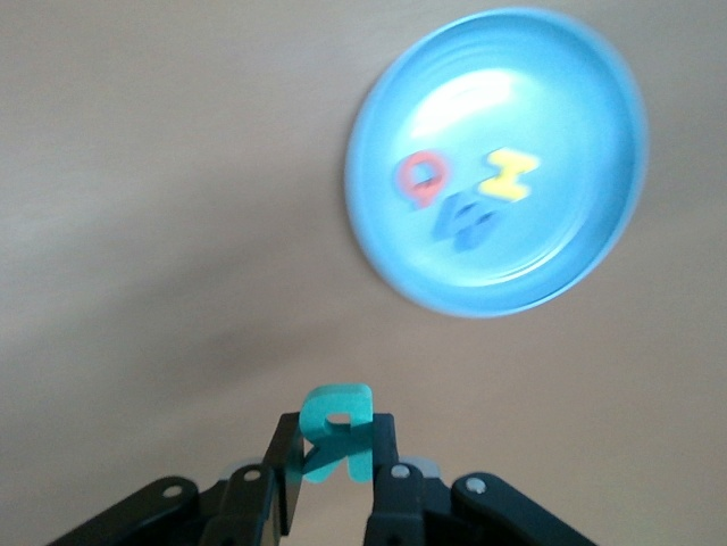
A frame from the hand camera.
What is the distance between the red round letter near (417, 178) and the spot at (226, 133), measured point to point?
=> Looks like 13.1 cm.
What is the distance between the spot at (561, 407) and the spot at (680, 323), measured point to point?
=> Looks like 12.1 cm.
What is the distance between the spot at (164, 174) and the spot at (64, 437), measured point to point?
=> Looks like 23.0 cm.
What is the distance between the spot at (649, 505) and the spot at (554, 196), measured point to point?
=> Looks like 33.3 cm.
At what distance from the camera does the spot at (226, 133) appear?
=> Somewhere near 29.0 cm.
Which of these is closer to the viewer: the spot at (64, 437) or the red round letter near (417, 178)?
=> It's the red round letter near (417, 178).
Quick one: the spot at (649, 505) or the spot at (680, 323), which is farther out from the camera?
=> The spot at (649, 505) lies farther out.
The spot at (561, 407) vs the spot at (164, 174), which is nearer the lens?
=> That's the spot at (164, 174).
